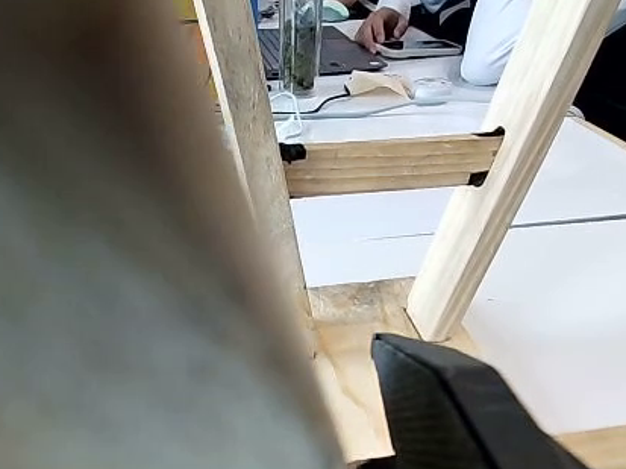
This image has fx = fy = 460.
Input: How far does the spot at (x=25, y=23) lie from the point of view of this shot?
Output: 2.1 inches, roughly.
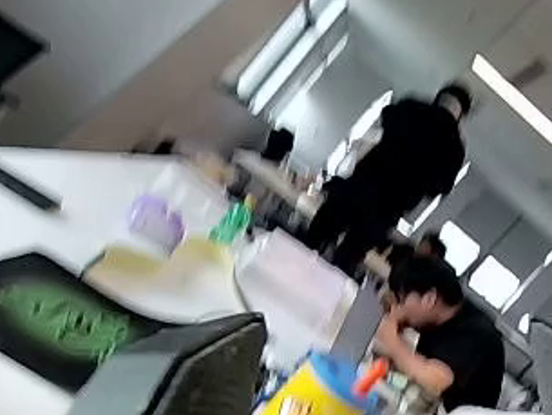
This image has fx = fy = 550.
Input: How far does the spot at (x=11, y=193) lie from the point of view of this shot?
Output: 39.1 inches, roughly.
